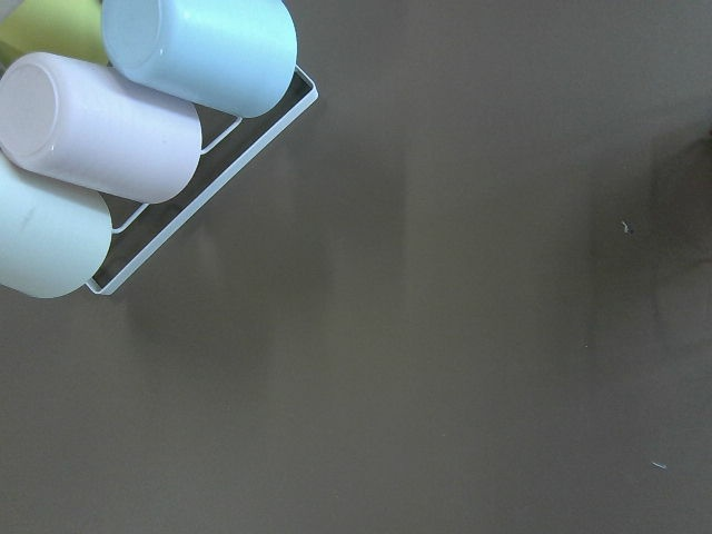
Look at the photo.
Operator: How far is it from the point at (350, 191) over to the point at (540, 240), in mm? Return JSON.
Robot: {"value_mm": 144}
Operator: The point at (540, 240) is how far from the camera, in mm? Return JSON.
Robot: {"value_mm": 375}
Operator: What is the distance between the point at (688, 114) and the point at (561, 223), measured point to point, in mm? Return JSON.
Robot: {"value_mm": 124}
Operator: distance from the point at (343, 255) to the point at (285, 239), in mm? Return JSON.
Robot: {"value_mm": 46}
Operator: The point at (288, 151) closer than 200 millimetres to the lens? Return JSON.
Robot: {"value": false}
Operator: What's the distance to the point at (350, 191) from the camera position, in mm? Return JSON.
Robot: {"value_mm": 393}
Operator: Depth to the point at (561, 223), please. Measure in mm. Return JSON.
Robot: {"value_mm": 375}
